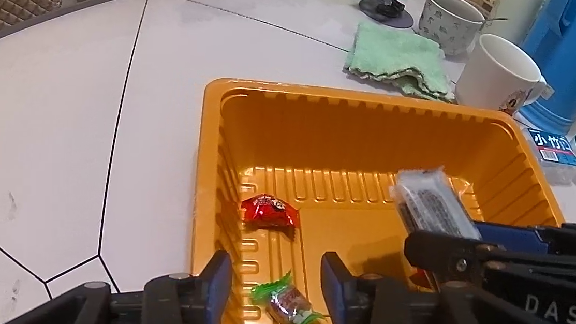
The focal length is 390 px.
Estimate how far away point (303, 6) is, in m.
0.503
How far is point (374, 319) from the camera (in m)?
0.080
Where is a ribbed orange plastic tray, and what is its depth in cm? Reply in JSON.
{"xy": [329, 152], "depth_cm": 30.5}
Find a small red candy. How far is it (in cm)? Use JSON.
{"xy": [263, 210], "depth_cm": 26.2}
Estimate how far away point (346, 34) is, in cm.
47.5
